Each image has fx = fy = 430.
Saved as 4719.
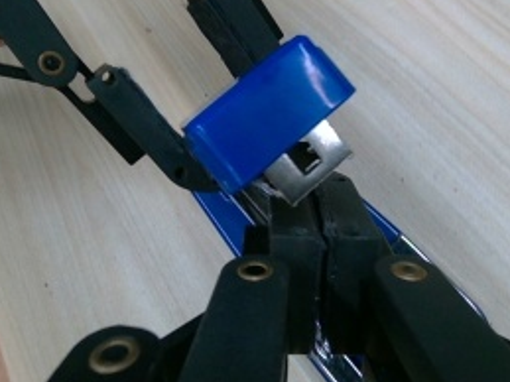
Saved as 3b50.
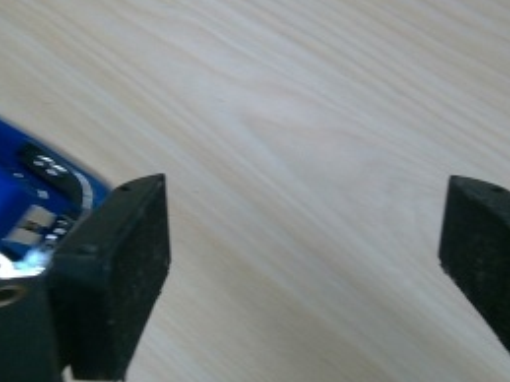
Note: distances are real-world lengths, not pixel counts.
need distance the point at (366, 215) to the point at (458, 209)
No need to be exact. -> about 97 millimetres
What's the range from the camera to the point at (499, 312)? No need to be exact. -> about 80 millimetres
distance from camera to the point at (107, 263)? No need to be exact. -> about 68 millimetres
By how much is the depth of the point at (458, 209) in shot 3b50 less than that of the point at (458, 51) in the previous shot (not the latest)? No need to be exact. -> 99 millimetres
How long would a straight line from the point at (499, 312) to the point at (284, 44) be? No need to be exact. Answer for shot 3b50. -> about 174 millimetres
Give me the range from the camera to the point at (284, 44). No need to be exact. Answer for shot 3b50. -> about 219 millimetres
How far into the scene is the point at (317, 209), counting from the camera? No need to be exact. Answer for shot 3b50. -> about 192 millimetres
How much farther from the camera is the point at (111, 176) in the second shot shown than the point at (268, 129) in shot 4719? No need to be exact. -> 114 millimetres
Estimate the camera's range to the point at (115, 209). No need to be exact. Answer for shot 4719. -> about 205 millimetres
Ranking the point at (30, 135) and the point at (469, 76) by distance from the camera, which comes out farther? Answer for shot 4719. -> the point at (30, 135)
